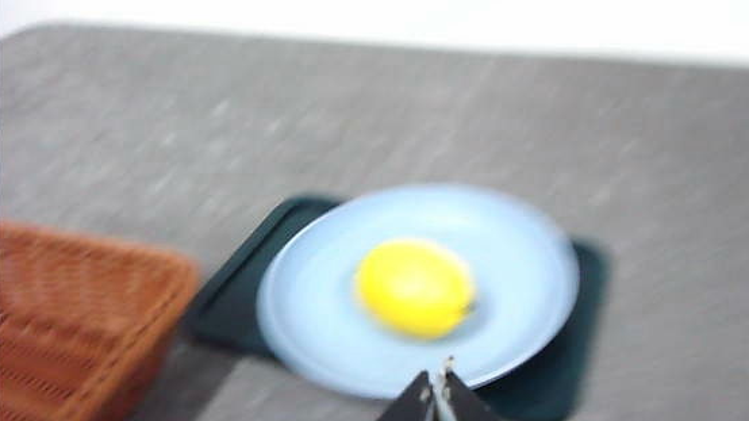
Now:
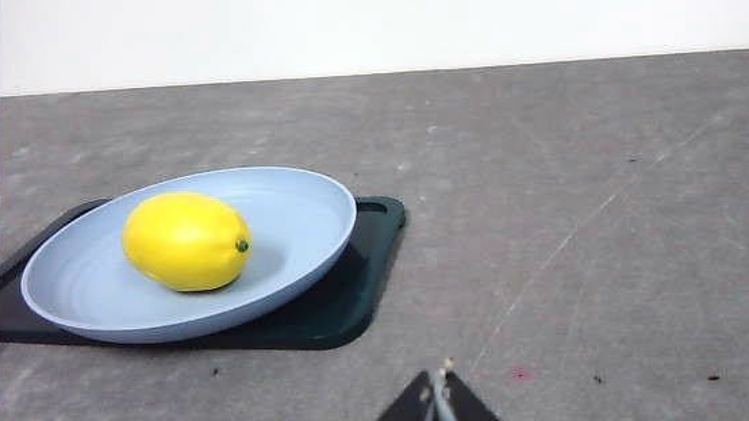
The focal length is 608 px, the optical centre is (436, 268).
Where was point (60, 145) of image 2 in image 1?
[256, 107]
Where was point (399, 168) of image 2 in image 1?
[597, 197]
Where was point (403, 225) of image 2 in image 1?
[608, 282]
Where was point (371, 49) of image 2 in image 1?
[564, 28]
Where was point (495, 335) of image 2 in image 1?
out of view
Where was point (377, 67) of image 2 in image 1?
[567, 47]
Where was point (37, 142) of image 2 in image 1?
[233, 99]
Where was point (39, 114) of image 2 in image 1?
[230, 60]
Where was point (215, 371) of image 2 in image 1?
out of view
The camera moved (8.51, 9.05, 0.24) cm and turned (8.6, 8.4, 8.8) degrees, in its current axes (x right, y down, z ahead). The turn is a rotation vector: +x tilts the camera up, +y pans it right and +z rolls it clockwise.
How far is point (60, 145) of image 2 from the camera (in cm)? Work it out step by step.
Same point in image 1: (256, 107)
Lens distortion: small
Corrected for the turn = (256, 107) rotated by (-8.6, -8.4, -8.8) degrees = (143, 232)
Disparity in y = 232 − 145 = 87 px
Pixels from centre = 232 − 268 = -36 px
Depth = (focal length × move down − pixels from centre × move ahead) / disparity = (608 × 9.05 − (-36) × 0.24) / 87 = (5502.4 − (-8.64)) / 87 = 5511.04 / 87 = 63.3 cm
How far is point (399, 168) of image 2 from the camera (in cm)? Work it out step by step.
Same point in image 1: (597, 197)
Lens distortion: small
Corrected for the turn = (597, 197) rotated by (-8.6, -8.4, -8.8) degrees = (498, 273)
Disparity in y = 273 − 168 = 105 px
Pixels from centre = 273 − 268 = 5 px
Depth = (focal length × move down − pixels from centre × move ahead) / disparity = (608 × 9.05 − 5 × 0.24) / 105 = (5502.4 − 1.2) / 105 = 5501.2 / 105 = 52.4 cm
